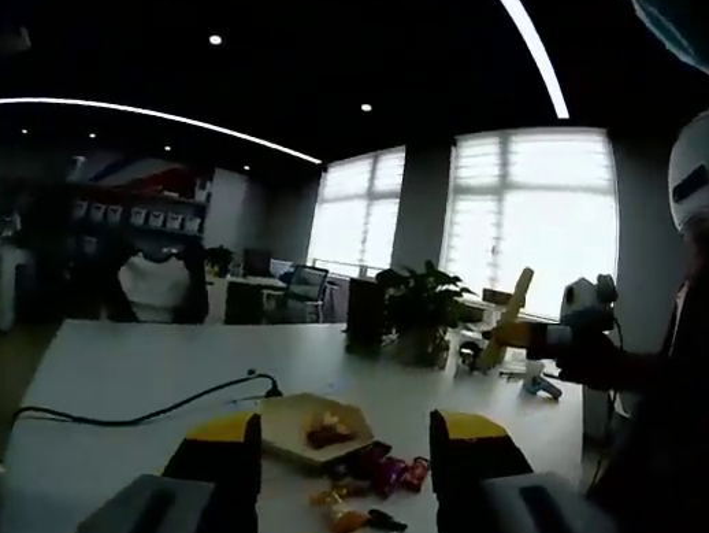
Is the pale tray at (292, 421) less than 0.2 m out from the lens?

no

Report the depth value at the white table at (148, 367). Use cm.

about 51.0 cm

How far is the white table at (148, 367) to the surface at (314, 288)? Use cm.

about 250.0 cm

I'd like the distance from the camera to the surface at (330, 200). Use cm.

about 418.7 cm

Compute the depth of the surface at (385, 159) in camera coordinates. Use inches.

about 137.8 in

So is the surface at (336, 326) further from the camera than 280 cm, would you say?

no

